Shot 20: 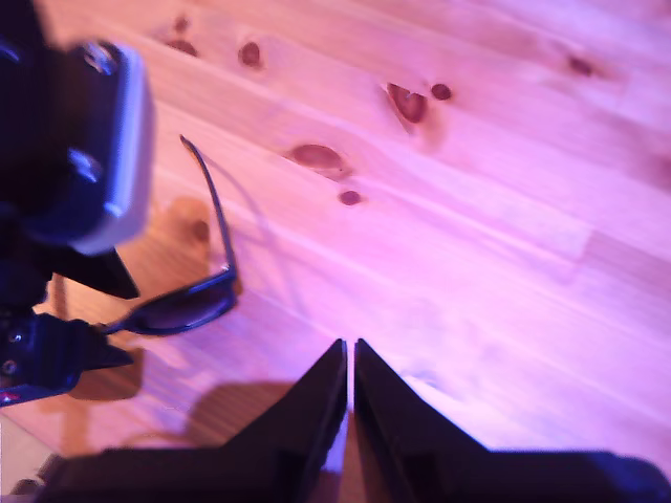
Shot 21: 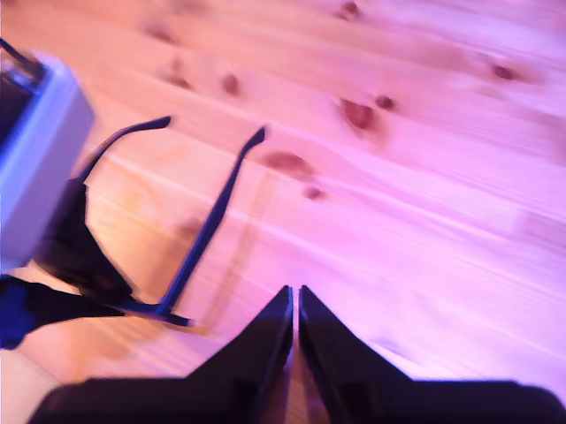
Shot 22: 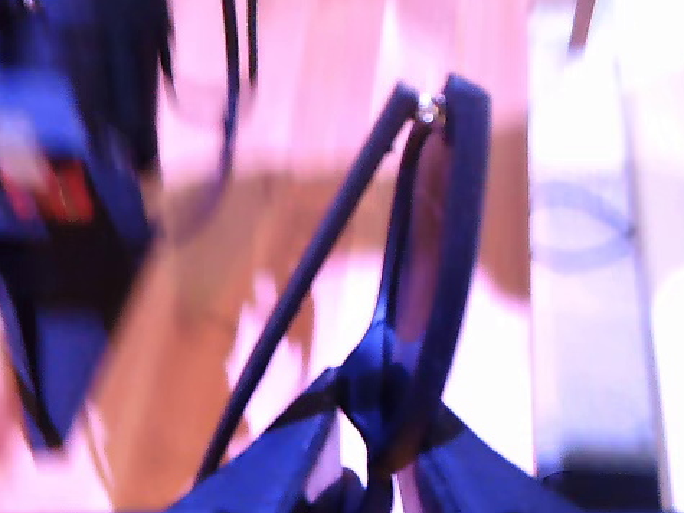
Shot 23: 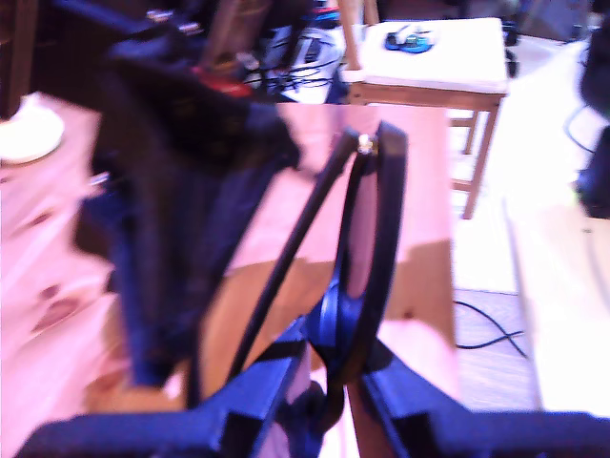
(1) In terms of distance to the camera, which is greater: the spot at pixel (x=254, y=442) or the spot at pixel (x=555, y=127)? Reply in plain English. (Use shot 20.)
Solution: From the camera's viewpoint, the farther of the spot at pixel (x=254, y=442) and the spot at pixel (x=555, y=127) is the spot at pixel (x=555, y=127).
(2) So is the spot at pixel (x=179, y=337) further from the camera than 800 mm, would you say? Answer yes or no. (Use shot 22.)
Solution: no
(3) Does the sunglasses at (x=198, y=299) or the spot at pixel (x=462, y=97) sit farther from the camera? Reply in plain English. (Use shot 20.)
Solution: Looking at the sunglasses at (x=198, y=299) and the spot at pixel (x=462, y=97), the one further back is the spot at pixel (x=462, y=97).
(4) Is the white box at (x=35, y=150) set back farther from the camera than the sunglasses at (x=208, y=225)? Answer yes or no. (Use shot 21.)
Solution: no
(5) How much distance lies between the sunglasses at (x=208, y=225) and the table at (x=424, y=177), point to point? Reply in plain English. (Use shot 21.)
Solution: As the crow flies, the sunglasses at (x=208, y=225) to the table at (x=424, y=177) is 183 mm.
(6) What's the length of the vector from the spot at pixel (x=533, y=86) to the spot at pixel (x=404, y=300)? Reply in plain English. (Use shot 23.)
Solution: The straight-line distance between the spot at pixel (x=533, y=86) and the spot at pixel (x=404, y=300) is 2113 mm.
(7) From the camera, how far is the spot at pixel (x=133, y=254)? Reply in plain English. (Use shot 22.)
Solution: From the lens, the spot at pixel (x=133, y=254) is about 193 mm away.
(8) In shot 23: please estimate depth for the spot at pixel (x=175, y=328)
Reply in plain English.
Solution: The distance between the camera and the spot at pixel (x=175, y=328) comes out to 114 mm.
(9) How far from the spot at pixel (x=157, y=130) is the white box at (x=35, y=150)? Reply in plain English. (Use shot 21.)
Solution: The white box at (x=35, y=150) and the spot at pixel (x=157, y=130) are 280 mm apart.
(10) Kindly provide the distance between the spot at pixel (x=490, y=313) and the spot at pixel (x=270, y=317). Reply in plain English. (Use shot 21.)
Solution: Taking depth into account, the spot at pixel (x=490, y=313) and the spot at pixel (x=270, y=317) are 223 mm apart.
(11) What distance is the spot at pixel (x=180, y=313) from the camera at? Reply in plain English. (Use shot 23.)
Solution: Seen from the camera, the spot at pixel (x=180, y=313) lies at a depth of 116 mm.
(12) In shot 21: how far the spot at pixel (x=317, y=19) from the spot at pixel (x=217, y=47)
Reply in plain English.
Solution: The distance separating the spot at pixel (x=317, y=19) and the spot at pixel (x=217, y=47) is roughly 107 mm.
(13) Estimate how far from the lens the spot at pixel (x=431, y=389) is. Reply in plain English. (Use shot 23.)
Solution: From the lens, the spot at pixel (x=431, y=389) is about 87 mm away.
